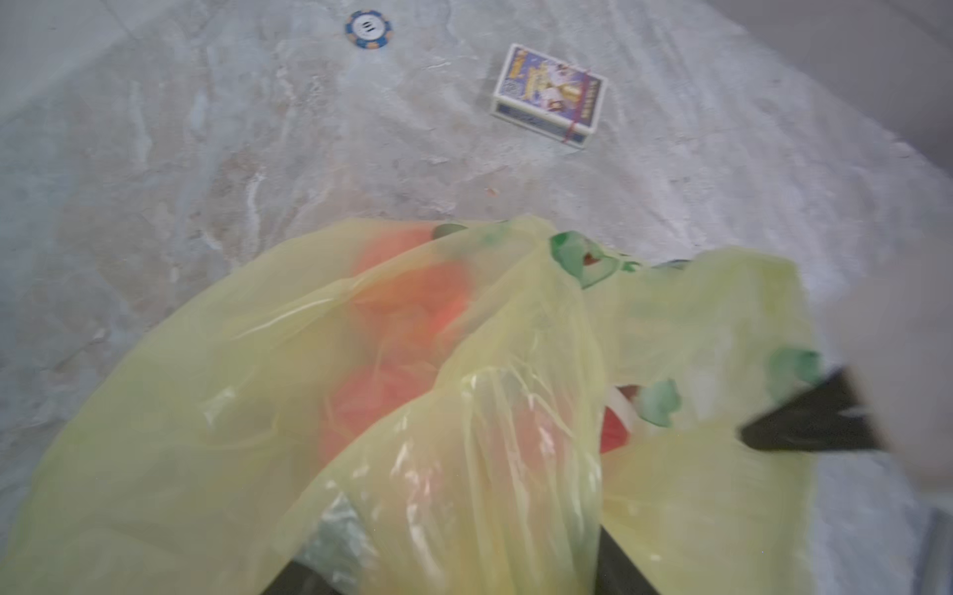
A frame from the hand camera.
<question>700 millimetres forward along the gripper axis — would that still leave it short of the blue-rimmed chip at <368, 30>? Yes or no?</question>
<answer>no</answer>
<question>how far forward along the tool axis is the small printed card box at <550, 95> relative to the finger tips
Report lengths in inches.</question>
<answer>10.7 inches</answer>
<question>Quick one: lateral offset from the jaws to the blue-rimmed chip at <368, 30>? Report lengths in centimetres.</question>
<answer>8.2 centimetres to the left</answer>
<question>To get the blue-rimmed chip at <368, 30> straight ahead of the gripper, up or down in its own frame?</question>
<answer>up</answer>
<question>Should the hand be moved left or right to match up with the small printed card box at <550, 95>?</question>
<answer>right</answer>
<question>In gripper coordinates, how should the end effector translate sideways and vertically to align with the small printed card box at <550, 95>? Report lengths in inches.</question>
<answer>3.0 inches to the right, 4.4 inches up</answer>
